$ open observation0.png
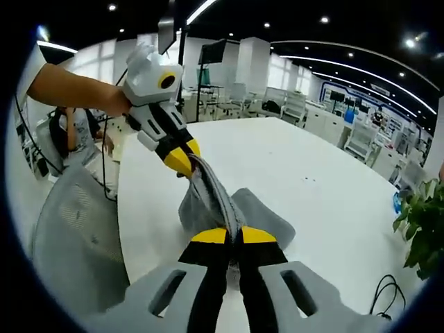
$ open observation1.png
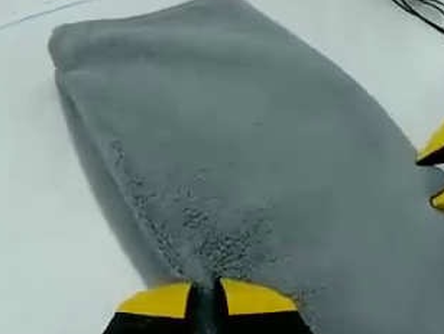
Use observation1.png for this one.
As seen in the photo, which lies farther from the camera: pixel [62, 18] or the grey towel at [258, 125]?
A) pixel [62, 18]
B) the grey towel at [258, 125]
A
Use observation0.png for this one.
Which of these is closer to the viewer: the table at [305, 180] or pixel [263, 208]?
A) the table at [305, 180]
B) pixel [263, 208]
B
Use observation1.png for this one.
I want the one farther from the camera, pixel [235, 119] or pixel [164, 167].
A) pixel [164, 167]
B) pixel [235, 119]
B
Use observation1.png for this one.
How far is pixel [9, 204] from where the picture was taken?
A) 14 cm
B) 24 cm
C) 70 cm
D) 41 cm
A
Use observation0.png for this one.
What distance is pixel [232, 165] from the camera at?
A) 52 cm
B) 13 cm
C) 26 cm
A
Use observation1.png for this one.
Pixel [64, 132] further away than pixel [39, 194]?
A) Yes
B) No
A
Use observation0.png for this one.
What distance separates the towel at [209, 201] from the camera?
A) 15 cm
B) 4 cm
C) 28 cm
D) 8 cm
A
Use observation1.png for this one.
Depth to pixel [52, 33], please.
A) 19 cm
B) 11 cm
A
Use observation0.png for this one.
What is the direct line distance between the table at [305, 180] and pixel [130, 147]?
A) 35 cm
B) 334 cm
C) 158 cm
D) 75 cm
D
